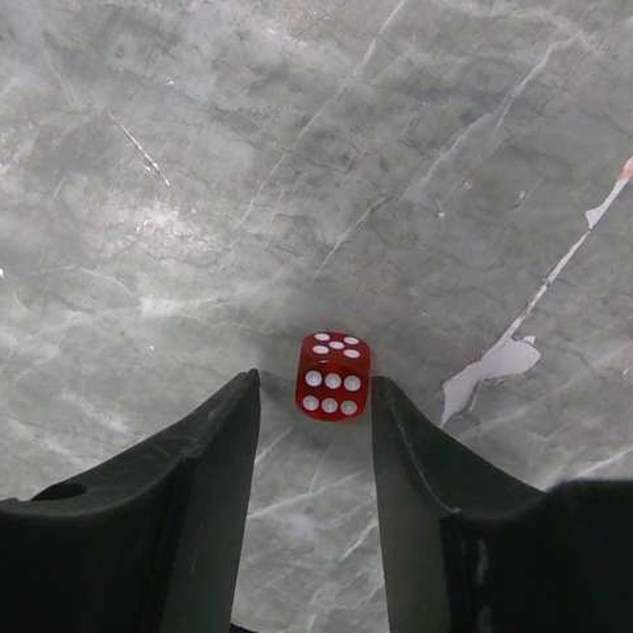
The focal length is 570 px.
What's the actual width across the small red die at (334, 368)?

1.8 centimeters

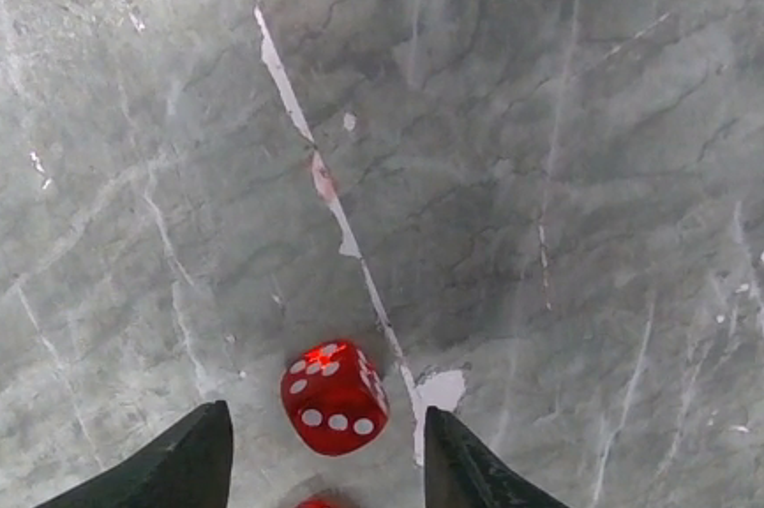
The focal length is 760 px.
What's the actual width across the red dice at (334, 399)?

1.9 centimeters

